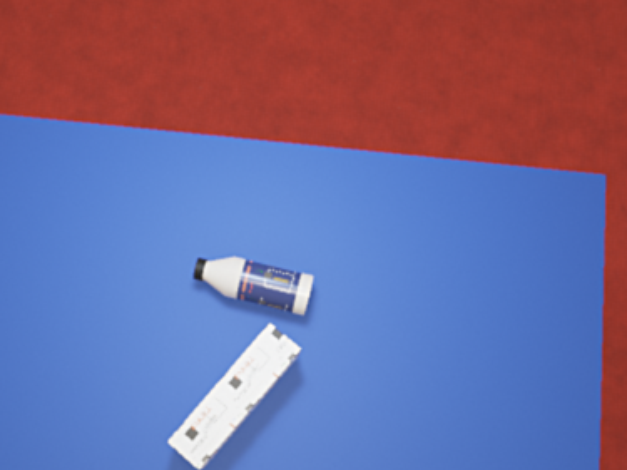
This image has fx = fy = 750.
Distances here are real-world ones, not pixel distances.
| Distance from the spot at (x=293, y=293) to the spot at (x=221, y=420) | 187 millimeters |
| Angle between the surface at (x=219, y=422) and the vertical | 90 degrees |
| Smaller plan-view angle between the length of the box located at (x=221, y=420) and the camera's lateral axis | 50 degrees |
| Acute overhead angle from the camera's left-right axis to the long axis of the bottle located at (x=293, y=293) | 13 degrees |
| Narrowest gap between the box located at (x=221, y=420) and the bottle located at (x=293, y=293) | 29 millimeters |
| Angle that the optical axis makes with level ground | 73 degrees |
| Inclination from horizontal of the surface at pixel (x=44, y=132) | 0 degrees |
